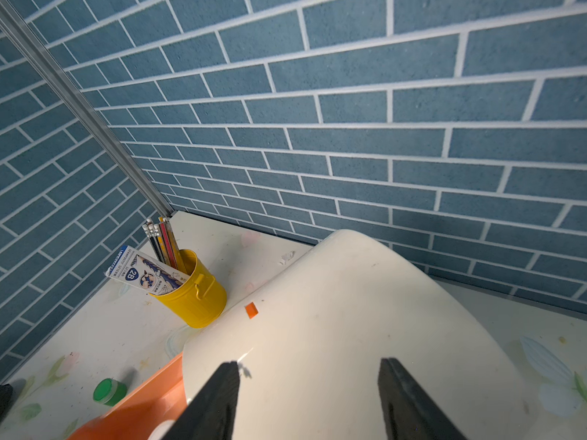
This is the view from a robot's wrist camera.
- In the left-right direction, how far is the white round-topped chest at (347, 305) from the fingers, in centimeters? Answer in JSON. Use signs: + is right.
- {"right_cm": 2.9}
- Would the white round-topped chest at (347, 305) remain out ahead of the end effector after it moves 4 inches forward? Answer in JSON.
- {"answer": false}
